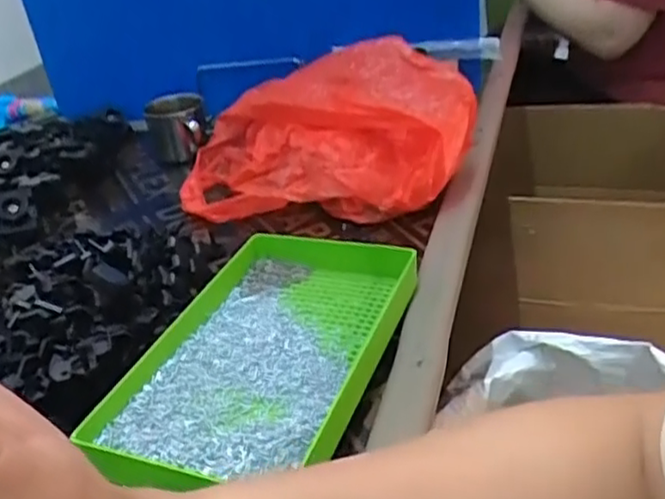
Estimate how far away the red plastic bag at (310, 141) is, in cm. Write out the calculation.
Opposite edges: (199, 149), (467, 149)
Real size ~ 26.8 cm
Size in the image = 467 - 199 = 268 px
Focal length ~ 690 px
Distance = focal length * real size / size in the image = 690 * 26.8 / 268 = 69.0 cm
